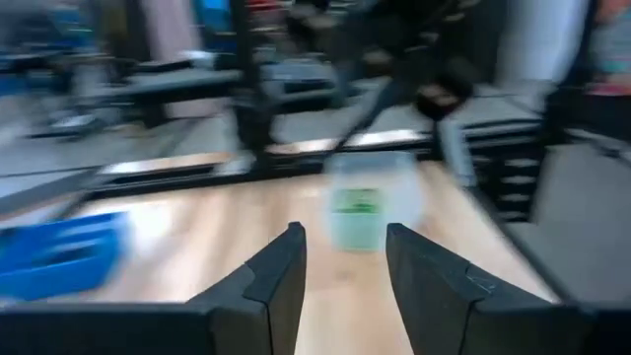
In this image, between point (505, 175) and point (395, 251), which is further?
point (505, 175)

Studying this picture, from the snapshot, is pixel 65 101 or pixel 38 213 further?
pixel 65 101

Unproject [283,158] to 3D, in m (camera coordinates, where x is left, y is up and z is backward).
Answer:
(0.074, 0.047, -0.678)

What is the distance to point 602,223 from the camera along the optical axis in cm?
153.6

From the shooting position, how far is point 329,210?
52.7cm

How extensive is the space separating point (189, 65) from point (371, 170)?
84.9 centimetres

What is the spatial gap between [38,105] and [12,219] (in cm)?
224.1

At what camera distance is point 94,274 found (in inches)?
16.49

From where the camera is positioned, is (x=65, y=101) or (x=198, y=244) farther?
(x=65, y=101)

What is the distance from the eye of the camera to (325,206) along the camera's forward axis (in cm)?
54.1

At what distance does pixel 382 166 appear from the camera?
0.580 meters

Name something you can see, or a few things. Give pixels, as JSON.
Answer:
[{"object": "clear basket", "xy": [372, 200]}]

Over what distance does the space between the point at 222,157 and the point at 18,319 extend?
0.735 metres

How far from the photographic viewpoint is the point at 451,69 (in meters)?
0.281

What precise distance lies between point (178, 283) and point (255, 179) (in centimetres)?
27.3

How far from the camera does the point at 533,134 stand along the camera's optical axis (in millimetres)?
638

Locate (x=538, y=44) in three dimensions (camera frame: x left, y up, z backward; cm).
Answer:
(-253.2, 155.8, -362.8)

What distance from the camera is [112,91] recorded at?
3.044ft
